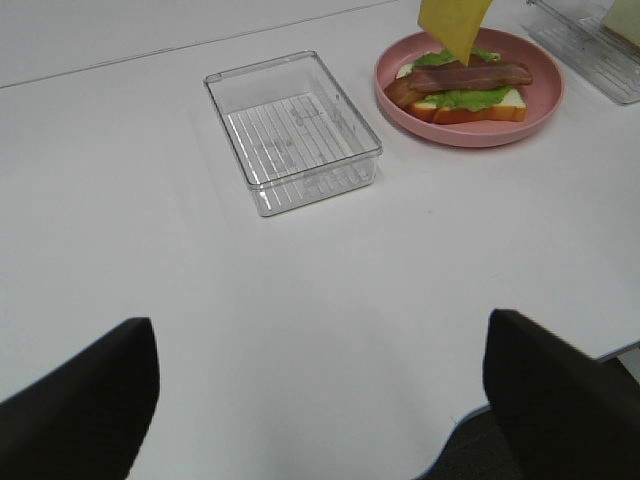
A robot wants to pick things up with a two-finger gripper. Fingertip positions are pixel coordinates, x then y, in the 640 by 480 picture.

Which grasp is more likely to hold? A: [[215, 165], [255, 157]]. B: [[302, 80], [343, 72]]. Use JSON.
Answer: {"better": "A", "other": "finger_hits_object"}

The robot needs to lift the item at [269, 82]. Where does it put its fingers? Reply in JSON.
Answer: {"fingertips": [[322, 122], [365, 113]]}

